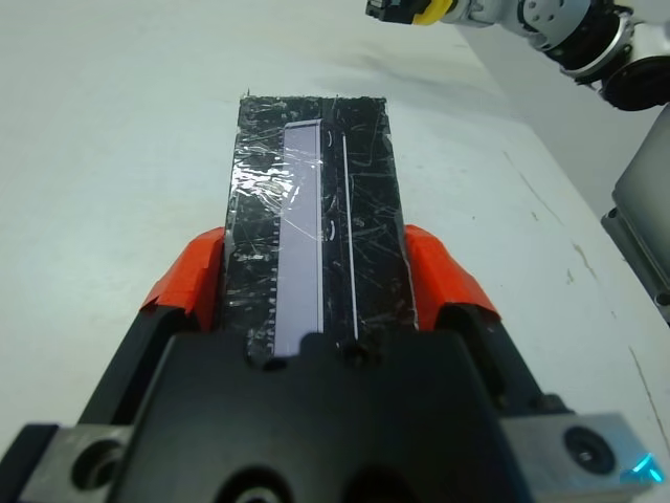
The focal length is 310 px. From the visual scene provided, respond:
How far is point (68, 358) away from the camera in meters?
0.11

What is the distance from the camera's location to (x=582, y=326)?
166 millimetres

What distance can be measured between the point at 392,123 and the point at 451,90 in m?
0.12

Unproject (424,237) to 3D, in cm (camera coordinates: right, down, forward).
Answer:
(3.9, -0.9, 11.1)

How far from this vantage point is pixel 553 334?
159 mm

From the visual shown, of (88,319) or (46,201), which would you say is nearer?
(88,319)

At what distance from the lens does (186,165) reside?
0.18m

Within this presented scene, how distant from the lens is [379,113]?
13.8cm

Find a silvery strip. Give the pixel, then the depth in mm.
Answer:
[303, 210], 116 mm

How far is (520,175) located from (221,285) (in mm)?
252

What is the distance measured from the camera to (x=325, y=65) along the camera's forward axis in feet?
0.99

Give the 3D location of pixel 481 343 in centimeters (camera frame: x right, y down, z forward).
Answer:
(3.8, 1.8, 7.2)

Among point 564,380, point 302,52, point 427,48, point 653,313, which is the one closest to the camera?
point 564,380

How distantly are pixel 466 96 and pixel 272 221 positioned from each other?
1.010 feet

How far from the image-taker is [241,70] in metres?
0.27

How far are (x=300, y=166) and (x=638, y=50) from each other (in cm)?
34.3

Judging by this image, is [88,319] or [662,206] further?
[662,206]

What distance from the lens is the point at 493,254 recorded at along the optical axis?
7.37 inches
